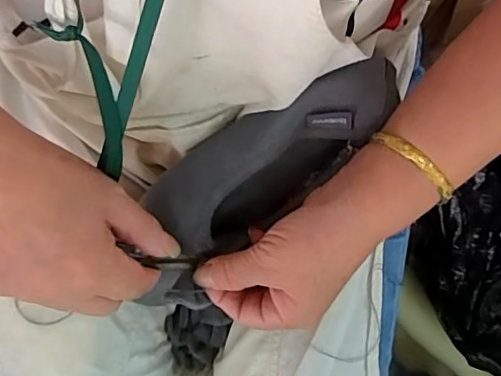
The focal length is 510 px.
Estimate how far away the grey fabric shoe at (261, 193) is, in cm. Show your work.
Edge pixels: (379, 55), (140, 304)
True size across the view ≈ 24.5 cm
Apparent size = √((379 - 140)² + (304 - 55)²) = 345 px
Depth = focal length × true size / apparent size = 510 × 24.5 / 345 = 36.2 cm
